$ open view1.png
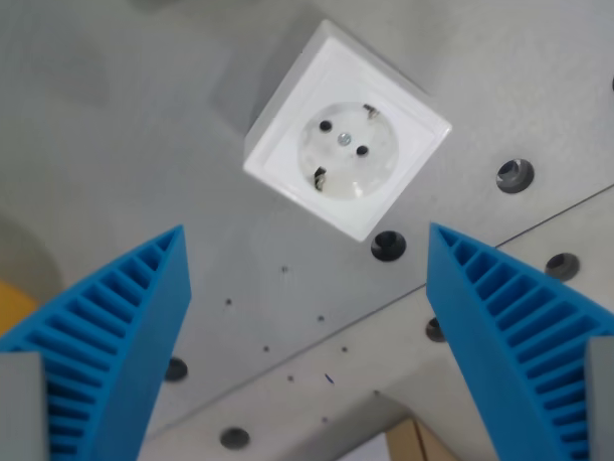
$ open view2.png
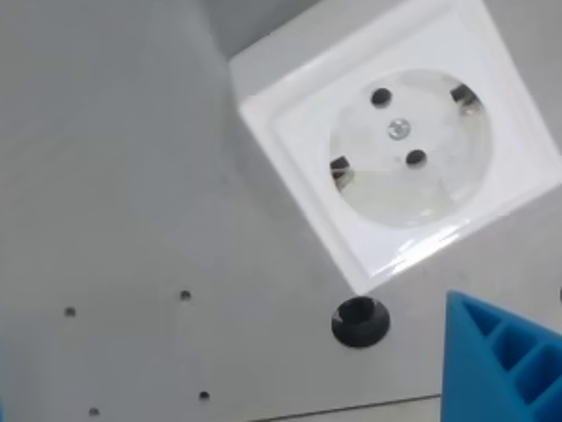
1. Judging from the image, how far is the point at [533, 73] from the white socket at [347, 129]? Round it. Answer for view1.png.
roughly 9 centimetres
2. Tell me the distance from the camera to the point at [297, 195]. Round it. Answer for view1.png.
roughly 25 centimetres
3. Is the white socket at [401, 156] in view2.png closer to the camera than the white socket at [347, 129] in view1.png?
no
